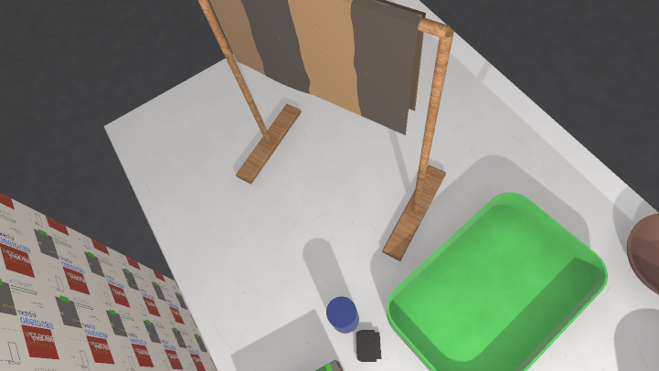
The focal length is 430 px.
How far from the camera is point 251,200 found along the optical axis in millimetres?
700

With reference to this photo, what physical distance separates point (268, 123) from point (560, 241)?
0.500m

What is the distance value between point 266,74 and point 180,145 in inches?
12.77

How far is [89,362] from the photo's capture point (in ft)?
2.463

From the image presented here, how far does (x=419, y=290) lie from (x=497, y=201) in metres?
0.174

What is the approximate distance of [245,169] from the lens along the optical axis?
2.339 feet

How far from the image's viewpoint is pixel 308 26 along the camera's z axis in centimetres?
39.2

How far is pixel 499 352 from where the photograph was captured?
562mm

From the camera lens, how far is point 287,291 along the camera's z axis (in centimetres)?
63.1

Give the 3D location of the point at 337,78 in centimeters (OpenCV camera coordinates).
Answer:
(0.9, -10.9, 43.5)

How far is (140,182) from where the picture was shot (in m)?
0.740

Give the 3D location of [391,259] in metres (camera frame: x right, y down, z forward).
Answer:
(0.092, 0.109, 0.633)

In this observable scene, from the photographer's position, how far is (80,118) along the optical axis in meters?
2.028

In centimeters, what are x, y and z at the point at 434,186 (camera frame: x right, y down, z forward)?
(16.3, 0.2, 66.1)

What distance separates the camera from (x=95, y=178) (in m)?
1.872
